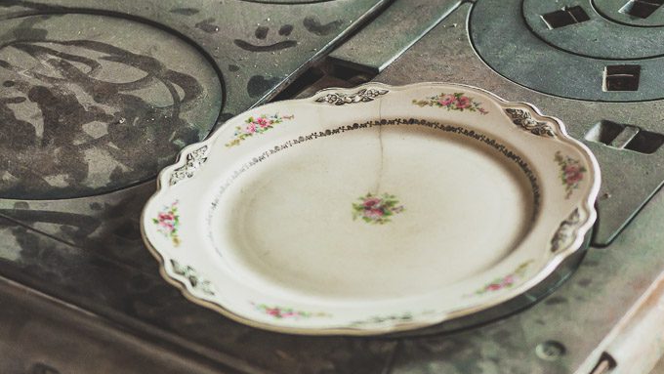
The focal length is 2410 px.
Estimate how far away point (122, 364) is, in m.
1.513
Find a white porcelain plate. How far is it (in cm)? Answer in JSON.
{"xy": [370, 210], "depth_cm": 157.9}
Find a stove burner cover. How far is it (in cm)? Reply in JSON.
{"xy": [629, 19], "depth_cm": 176.2}
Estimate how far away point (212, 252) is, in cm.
152.0
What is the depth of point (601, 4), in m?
1.776
